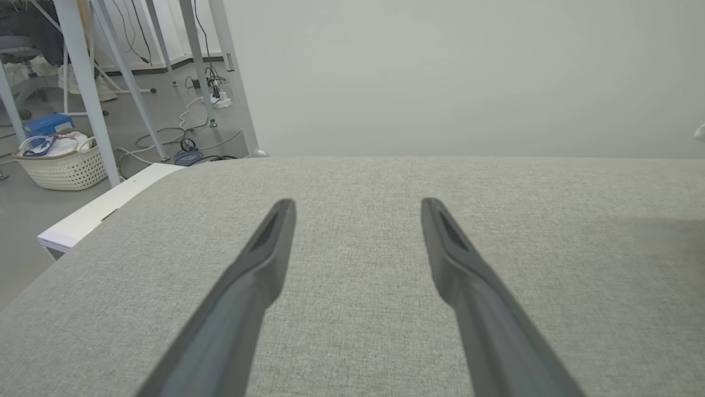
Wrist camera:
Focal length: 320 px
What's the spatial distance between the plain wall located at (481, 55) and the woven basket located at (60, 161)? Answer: ~1372 mm
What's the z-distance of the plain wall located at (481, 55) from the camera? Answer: ~538 mm
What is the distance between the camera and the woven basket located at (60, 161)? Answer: ~1058 mm
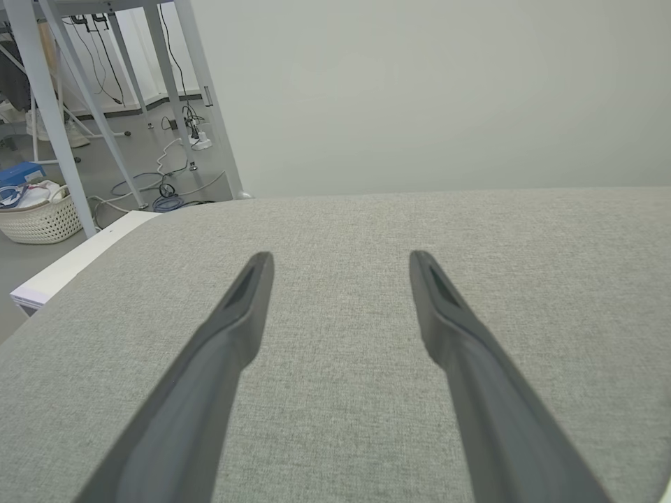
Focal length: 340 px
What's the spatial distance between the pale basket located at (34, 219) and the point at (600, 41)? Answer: ~1534 mm
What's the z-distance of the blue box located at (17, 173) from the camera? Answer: ~1222 mm
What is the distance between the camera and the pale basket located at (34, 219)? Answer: ~1087 mm
